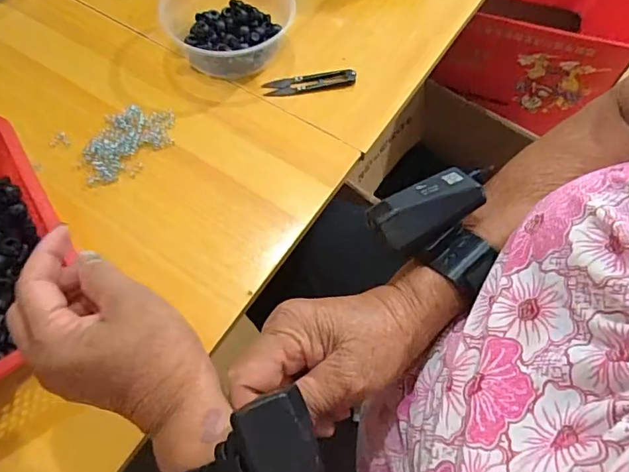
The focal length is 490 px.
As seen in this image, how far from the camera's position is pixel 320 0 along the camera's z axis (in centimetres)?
61.4

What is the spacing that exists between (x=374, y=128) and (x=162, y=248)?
0.247 m

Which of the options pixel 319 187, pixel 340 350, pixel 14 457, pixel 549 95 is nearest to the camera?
pixel 340 350

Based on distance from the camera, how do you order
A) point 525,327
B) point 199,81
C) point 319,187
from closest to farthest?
1. point 525,327
2. point 319,187
3. point 199,81

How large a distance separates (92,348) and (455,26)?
54.8 centimetres

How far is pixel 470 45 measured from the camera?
2.858 feet

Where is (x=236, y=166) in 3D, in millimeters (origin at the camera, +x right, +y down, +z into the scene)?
(-78, -70, 494)

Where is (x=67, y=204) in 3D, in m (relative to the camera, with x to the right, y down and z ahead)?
(-0.236, -0.030, 0.468)

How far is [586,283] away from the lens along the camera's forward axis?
22.0 cm

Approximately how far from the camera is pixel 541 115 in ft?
3.172

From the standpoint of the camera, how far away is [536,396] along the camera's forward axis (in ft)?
0.736

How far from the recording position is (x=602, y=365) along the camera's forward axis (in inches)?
7.83

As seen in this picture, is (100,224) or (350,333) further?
(100,224)

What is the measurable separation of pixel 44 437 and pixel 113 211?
7.87 inches

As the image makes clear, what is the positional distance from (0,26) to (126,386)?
525 mm

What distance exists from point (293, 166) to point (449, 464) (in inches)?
12.88

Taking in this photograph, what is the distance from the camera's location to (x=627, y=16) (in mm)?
1099

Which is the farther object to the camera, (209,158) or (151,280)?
(209,158)

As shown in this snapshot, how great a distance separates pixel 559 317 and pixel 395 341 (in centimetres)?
8.8

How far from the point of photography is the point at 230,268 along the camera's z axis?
44.4 cm

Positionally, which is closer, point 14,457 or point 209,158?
point 14,457

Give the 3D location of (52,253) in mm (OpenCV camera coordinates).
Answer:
(-155, 10, 289)

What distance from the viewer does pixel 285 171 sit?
49.7cm
